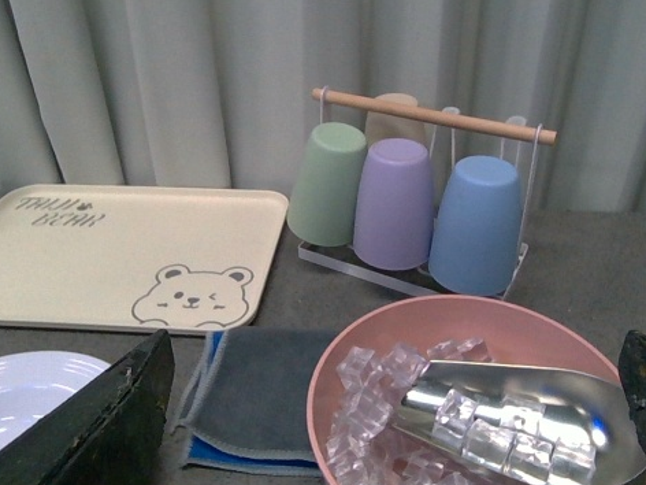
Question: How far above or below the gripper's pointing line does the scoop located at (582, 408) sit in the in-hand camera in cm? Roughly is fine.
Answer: down: 18

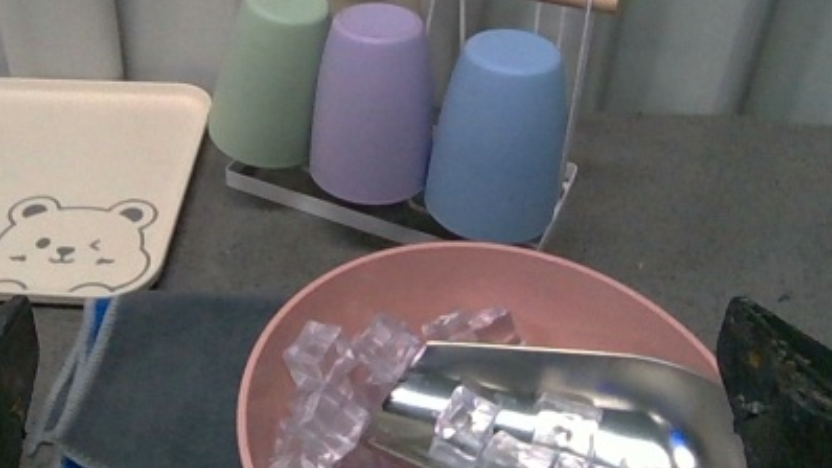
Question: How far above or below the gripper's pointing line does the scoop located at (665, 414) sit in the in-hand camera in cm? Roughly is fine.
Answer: down: 18

